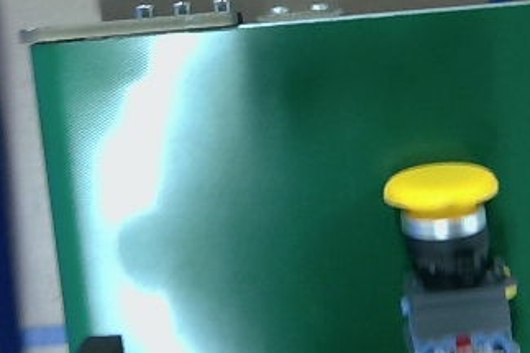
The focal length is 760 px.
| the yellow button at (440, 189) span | 4 centimeters. |
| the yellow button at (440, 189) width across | 2 centimeters. |
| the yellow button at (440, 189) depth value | 27 centimeters. |
